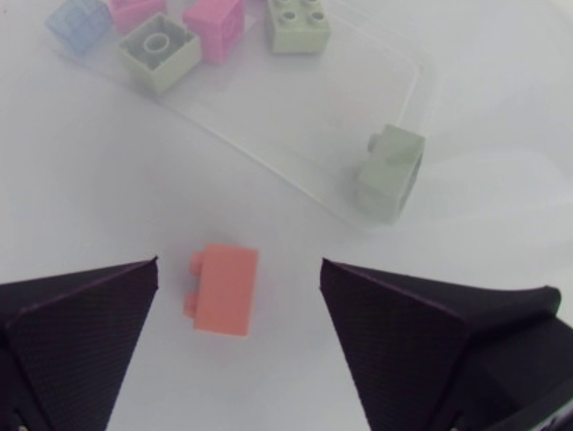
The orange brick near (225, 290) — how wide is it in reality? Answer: 0.019 m.
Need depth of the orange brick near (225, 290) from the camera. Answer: 0.104 m.
